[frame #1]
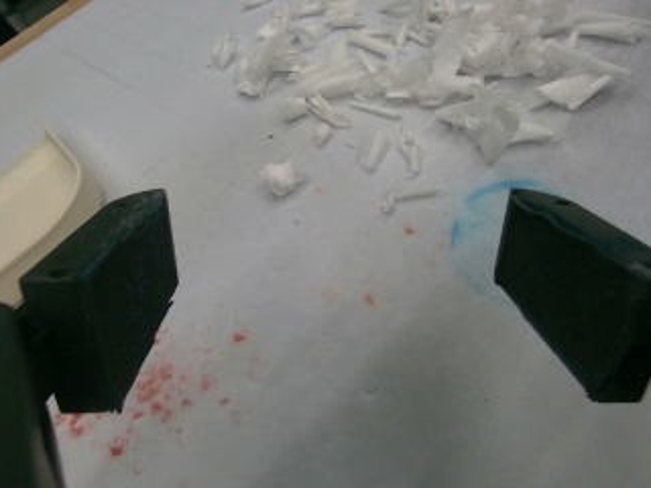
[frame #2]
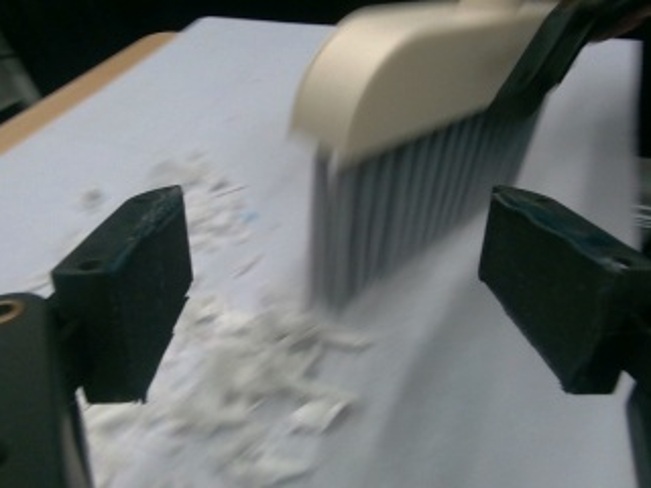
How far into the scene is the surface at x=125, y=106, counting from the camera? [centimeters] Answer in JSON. {"estimate_cm": 43.2}
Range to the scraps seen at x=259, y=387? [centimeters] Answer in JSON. {"estimate_cm": 20.7}
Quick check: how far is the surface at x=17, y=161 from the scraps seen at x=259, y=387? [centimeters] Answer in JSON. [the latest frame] {"estimate_cm": 32.6}
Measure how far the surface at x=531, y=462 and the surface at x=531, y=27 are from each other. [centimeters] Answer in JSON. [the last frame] {"estimate_cm": 16.7}
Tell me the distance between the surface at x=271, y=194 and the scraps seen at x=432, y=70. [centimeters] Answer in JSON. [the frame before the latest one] {"estimate_cm": 8.6}
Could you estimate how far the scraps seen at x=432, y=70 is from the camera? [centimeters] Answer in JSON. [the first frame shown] {"estimate_cm": 18.8}
